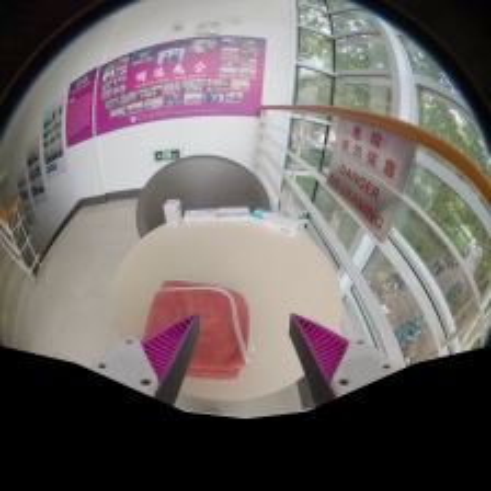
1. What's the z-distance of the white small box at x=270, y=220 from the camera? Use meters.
about 0.629 m
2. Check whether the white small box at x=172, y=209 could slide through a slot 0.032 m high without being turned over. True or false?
false
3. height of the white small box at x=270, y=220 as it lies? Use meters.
about 0.022 m
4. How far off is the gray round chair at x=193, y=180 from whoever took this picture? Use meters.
about 1.150 m
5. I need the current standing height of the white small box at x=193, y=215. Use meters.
about 0.015 m
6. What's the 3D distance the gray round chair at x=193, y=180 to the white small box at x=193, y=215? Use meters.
about 0.629 m
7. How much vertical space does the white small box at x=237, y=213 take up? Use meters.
about 0.017 m
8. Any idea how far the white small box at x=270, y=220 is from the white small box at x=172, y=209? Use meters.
about 0.323 m
